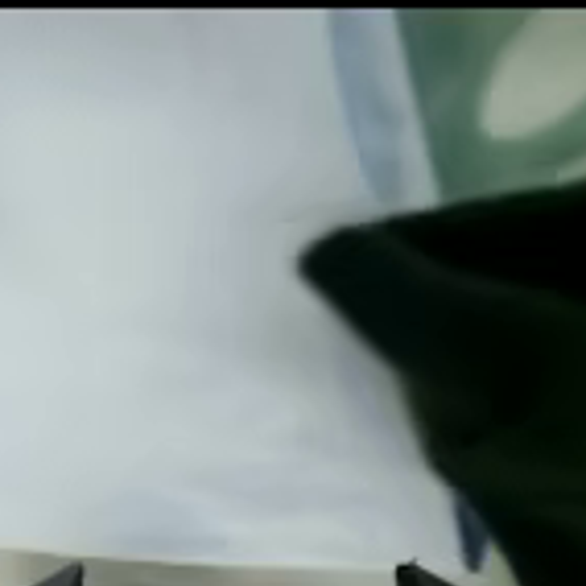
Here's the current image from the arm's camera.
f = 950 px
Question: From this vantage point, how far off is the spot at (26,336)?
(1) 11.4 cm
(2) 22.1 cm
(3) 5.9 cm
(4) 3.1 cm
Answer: 2

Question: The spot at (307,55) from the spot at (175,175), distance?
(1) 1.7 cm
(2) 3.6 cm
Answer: 2

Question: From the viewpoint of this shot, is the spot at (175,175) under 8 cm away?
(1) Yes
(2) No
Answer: 2

